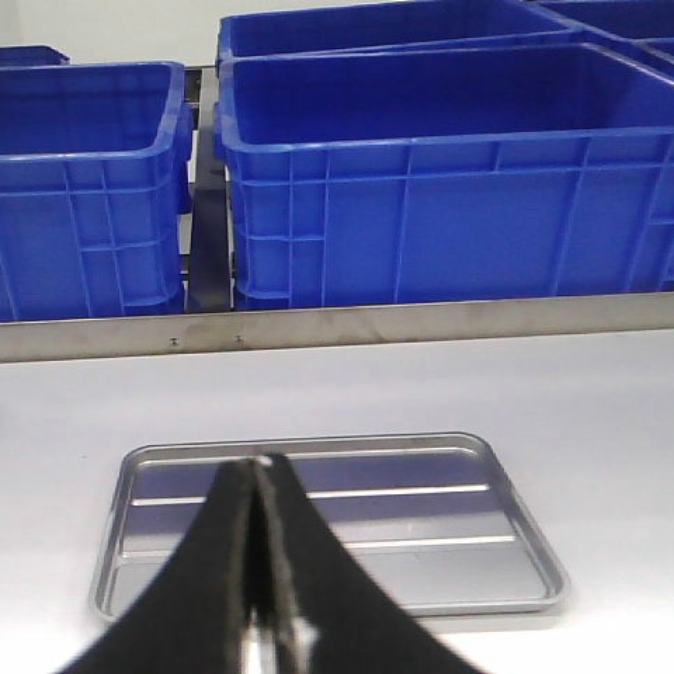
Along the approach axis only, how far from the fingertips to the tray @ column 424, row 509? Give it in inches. 10 inches
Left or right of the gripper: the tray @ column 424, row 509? right
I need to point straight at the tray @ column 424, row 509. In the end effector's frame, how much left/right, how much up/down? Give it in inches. right by 4 inches, down by 7 inches
